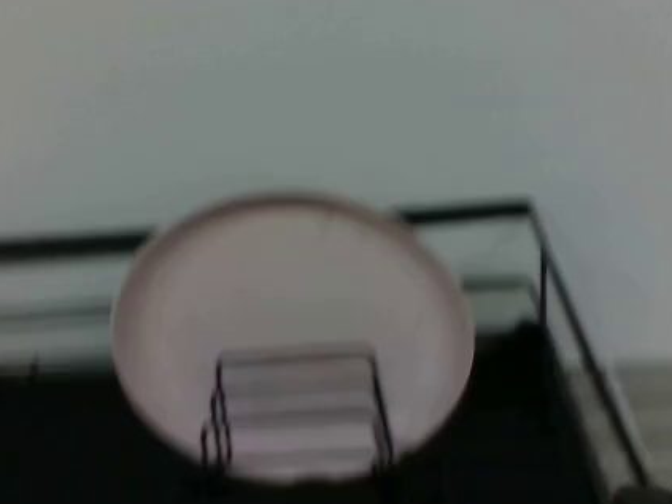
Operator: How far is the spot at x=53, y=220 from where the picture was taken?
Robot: Roughly 616 millimetres from the viewpoint.
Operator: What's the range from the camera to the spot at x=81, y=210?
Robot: About 611 millimetres.
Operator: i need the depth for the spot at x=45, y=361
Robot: It's about 659 millimetres away.
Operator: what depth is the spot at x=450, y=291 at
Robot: Roughly 561 millimetres from the viewpoint.
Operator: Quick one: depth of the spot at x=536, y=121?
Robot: The depth is 581 millimetres.
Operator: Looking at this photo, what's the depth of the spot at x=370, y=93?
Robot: 567 millimetres, roughly.
